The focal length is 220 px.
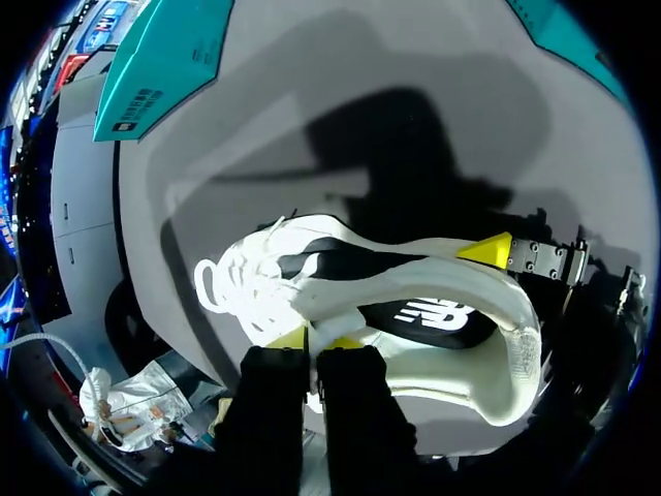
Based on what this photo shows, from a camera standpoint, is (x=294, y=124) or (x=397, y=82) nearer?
(x=397, y=82)

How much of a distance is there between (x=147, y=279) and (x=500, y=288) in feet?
2.353

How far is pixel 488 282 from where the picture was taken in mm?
82

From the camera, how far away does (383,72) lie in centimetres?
14.3

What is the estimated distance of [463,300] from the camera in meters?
0.082

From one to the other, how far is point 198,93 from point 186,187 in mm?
157

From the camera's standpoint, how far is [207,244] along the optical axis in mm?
291

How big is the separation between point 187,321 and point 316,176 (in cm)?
42.3

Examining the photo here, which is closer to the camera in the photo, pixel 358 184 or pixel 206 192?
pixel 358 184

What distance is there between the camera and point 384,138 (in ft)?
0.533

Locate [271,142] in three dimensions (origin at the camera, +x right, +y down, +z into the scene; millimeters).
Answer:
(-55, -111, 207)

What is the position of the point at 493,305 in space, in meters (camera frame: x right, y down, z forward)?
(0.079, 0.027, 0.076)

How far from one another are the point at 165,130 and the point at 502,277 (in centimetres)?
51.0

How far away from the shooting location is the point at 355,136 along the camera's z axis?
6.77 inches

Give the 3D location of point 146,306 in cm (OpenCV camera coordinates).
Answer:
(-61.9, 20.7, 55.9)

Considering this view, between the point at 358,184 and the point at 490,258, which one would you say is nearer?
the point at 490,258

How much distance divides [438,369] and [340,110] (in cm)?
22.0

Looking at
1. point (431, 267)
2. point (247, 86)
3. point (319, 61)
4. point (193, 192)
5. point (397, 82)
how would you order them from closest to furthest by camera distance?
point (431, 267) < point (397, 82) < point (319, 61) < point (247, 86) < point (193, 192)

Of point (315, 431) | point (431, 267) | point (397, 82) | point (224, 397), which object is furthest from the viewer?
point (224, 397)

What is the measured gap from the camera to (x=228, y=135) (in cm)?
22.9

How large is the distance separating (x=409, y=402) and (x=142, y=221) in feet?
2.155

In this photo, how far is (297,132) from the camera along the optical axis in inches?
7.58

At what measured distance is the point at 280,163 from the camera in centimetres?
20.9
